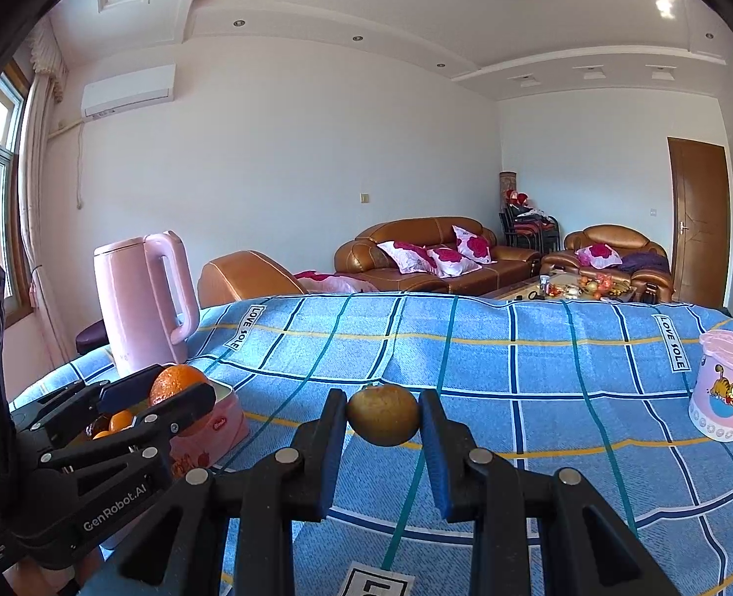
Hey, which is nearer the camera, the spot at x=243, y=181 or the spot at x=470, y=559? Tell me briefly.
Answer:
the spot at x=470, y=559
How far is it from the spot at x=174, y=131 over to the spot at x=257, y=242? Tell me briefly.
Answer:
~1.20 metres
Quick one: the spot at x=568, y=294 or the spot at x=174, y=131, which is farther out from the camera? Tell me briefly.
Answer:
The spot at x=174, y=131.
